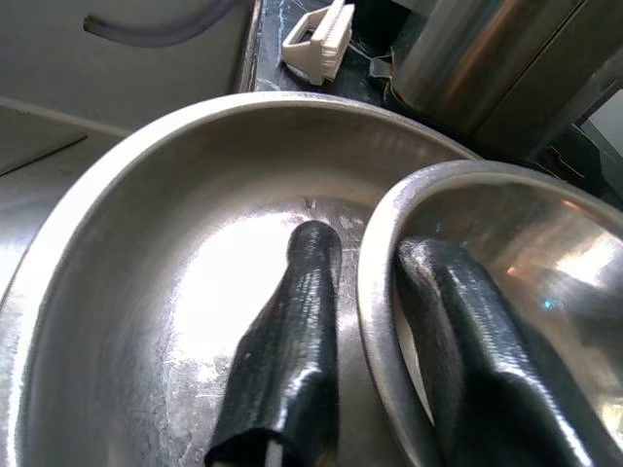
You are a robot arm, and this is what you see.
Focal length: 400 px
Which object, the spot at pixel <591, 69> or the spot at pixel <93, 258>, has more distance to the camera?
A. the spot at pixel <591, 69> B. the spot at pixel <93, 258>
A
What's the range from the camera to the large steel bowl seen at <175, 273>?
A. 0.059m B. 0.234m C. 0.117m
C
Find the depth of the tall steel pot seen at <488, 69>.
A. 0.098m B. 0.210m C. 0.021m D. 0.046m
B
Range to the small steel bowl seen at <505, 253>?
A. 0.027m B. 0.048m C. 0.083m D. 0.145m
D
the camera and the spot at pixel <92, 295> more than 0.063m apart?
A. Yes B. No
A
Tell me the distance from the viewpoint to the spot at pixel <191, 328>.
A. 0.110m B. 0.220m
A
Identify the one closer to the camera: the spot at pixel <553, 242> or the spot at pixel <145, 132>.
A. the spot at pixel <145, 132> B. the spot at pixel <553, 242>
A
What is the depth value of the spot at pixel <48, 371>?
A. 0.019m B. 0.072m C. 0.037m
B
